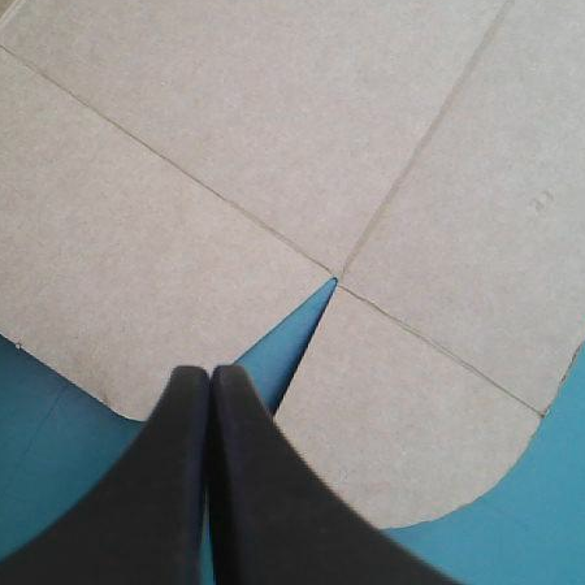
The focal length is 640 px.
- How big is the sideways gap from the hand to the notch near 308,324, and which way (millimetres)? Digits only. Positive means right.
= 41
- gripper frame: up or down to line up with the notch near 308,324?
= down
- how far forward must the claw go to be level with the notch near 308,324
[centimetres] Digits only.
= 12.4
